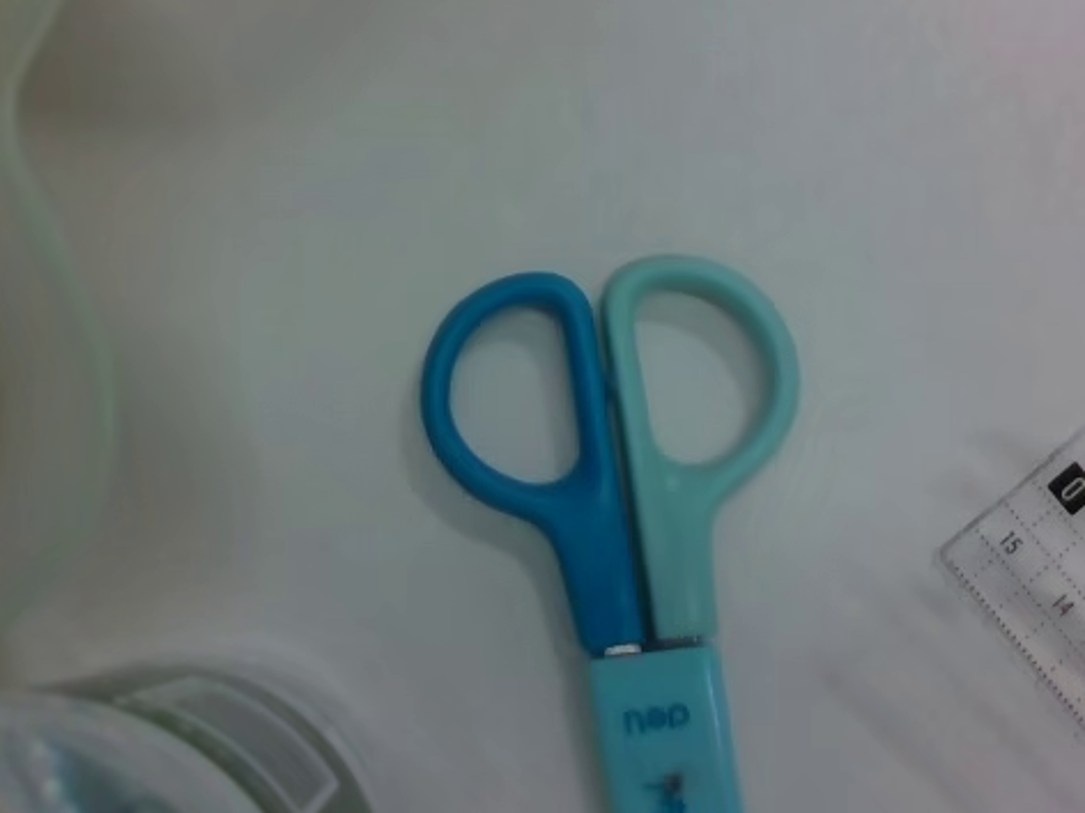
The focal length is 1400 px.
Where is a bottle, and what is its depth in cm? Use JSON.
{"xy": [185, 779], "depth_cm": 11.7}
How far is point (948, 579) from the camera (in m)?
0.198
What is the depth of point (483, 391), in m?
0.207
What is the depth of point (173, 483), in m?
0.208
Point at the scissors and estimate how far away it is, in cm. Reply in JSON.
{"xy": [633, 561], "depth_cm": 19.9}
